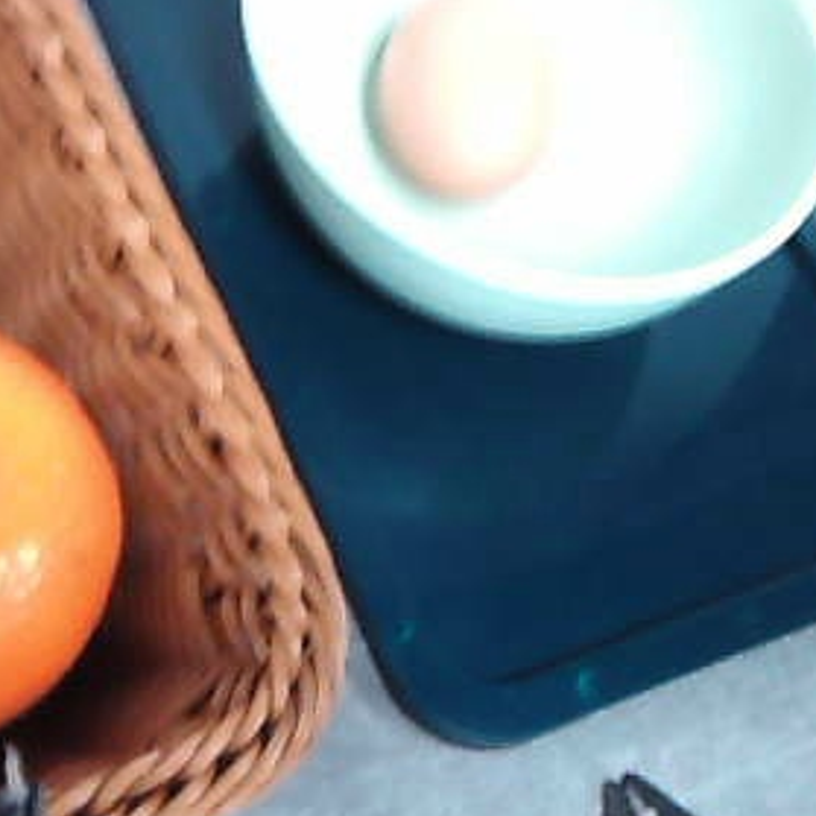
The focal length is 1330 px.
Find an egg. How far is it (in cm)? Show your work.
Position in the image: (463, 65)
Endpoints: (376, 89), (551, 100)
Span in the image = sqrt((551 - 376)**2 + (100 - 89)**2) = 175 px
Physical span ~ 4.5 cm
Distance from the camera = focal length * physical span / span in the image = 1330 * 4.5 / 175 = 34.2 cm
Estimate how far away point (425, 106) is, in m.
0.329
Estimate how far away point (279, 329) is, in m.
0.320
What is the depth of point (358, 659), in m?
0.295
